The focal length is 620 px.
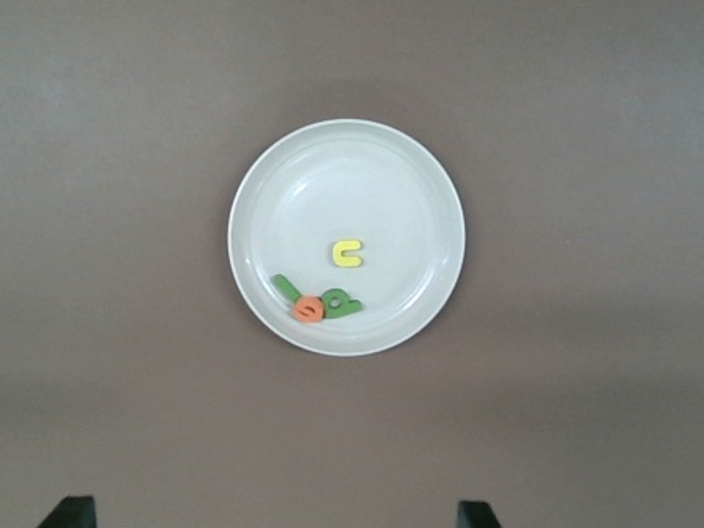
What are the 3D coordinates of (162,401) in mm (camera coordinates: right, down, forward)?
(-176, 128, 556)

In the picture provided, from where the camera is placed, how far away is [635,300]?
55.0 cm

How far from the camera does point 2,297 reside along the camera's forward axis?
0.541 m

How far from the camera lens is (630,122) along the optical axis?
1.742 feet

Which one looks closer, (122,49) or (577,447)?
(122,49)

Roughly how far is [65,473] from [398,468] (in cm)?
31.8

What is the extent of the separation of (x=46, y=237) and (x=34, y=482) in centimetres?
23.9

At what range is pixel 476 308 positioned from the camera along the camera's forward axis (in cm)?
54.9

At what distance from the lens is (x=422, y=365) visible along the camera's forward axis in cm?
55.5

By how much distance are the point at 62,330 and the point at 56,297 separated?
0.102ft

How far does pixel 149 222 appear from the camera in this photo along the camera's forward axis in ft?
1.753

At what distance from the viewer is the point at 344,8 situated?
51.5 centimetres

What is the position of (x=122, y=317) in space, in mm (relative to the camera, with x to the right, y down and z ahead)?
(-208, 49, 545)

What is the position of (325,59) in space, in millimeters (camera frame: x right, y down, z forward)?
(-22, -171, 520)

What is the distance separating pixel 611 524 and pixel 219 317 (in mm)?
414

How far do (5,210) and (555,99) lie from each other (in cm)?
48.7

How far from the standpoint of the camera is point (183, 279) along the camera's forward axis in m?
0.541

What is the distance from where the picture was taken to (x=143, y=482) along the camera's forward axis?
56.6cm

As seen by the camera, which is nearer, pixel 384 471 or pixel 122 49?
pixel 122 49

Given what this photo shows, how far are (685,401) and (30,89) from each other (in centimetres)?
64.2
